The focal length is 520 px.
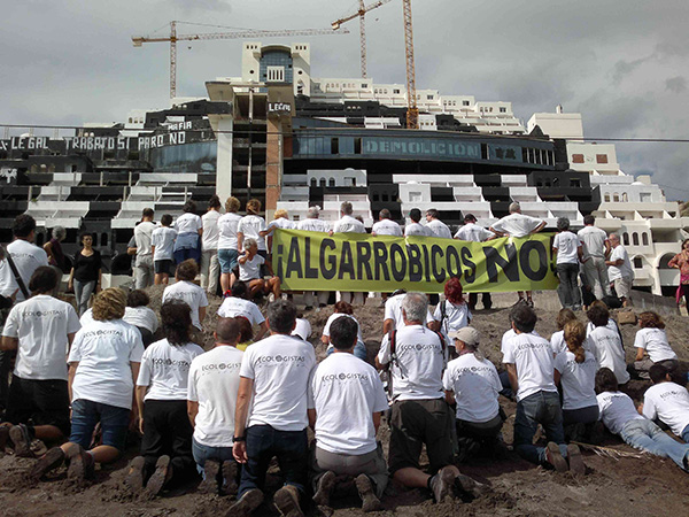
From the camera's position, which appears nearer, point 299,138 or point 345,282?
point 345,282

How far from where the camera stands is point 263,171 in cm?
5203

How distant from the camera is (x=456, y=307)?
7.47 metres

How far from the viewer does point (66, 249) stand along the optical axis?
4591cm

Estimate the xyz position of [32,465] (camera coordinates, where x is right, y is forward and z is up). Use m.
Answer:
(-2.99, 4.99, -1.99)

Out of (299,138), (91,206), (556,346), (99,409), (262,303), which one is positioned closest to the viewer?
(99,409)

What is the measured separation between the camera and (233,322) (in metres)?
5.17

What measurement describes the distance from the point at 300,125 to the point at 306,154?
6451 mm

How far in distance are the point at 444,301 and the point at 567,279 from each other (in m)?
4.78

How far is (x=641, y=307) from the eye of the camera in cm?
1455

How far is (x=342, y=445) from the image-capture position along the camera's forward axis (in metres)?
4.55

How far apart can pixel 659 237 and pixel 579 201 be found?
26.5 feet

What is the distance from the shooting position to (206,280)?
1114 cm

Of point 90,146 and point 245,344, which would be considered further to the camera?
point 90,146

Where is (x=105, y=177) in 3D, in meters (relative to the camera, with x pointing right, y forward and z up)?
(-24.36, 52.94, 8.24)

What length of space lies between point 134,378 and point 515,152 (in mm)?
61038

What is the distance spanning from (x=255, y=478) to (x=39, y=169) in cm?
5947

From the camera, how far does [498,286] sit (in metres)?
11.1

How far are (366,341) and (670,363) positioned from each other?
4528mm

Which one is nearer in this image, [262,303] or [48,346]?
[48,346]

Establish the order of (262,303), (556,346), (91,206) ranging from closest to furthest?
(556,346), (262,303), (91,206)

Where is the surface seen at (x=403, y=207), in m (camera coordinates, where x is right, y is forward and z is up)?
(5.59, 49.19, 4.83)

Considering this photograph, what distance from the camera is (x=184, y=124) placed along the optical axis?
180 ft
